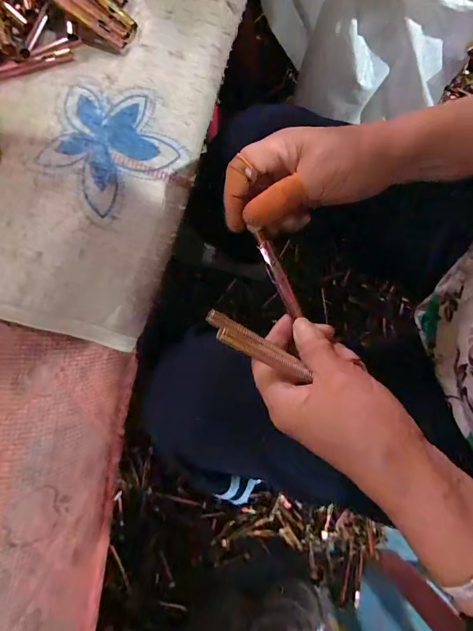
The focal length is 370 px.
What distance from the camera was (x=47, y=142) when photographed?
31.1 cm

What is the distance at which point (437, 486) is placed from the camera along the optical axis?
0.207 m

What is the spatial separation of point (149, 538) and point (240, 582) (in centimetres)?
16.2

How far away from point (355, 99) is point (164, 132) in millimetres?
282

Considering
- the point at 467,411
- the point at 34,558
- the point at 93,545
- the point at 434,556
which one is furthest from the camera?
the point at 93,545

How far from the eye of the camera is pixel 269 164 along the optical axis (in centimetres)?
24.0

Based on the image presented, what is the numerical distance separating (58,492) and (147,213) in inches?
9.12

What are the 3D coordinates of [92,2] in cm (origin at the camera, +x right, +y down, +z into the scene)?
(-14.2, -31.1, 30.5)

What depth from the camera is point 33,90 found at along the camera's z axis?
0.318 m

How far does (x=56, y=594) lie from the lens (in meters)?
0.354

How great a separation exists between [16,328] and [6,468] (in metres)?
0.100

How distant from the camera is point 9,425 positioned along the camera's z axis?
1.017 feet

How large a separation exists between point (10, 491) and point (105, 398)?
86 mm

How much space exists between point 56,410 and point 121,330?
0.077 metres

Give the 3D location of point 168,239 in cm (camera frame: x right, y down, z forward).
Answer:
(-6.0, -7.6, 32.6)

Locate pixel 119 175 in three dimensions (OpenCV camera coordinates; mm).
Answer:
(-102, -131, 310)

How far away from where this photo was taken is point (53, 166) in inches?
12.15

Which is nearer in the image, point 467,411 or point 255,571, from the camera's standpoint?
point 467,411

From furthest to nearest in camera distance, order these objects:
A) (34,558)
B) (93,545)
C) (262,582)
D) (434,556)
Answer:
(262,582) → (93,545) → (34,558) → (434,556)

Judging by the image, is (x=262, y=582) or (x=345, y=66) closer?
(x=345, y=66)

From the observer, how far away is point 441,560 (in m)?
0.215

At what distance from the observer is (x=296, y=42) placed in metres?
0.482

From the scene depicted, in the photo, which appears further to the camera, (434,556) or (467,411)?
(467,411)
